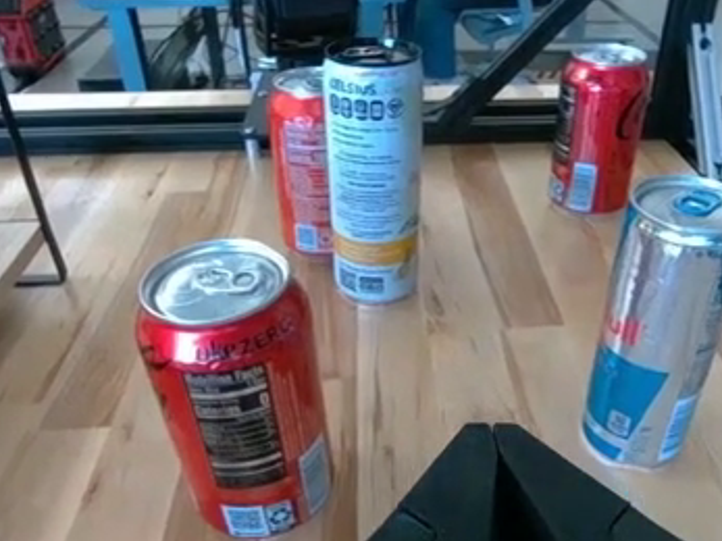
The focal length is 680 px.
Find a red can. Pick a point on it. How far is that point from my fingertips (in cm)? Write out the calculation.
Where the fingertips would meet: pixel (495, 456), depth: about 11.0 cm
Red can: pixel (606, 75), depth: about 48.6 cm
Ahead = object depth - fingertip depth = 48.6 - 11.0 = 37.6 cm
Right of the fingertips: about 11.5 cm
Down from the fingertips: about -20.9 cm
Distance = sqrt(ahead^2 + right^2 + down^2) = sqrt(37.6^2 + 11.5^2 + (-20.9)^2) = 44.5 cm
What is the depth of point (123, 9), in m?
1.55
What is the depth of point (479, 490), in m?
0.08
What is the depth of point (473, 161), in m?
0.65
